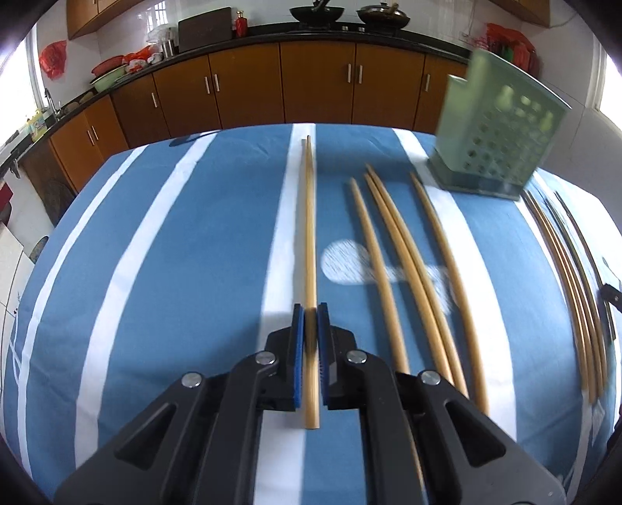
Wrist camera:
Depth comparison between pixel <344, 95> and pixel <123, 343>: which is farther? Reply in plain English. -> Of pixel <344, 95> and pixel <123, 343>, the more distant from the viewpoint is pixel <344, 95>.
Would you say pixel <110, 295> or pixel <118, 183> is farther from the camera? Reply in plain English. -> Of pixel <110, 295> and pixel <118, 183>, the more distant from the viewpoint is pixel <118, 183>.
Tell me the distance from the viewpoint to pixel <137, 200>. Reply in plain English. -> From the lens, pixel <137, 200> is about 7.8in away.
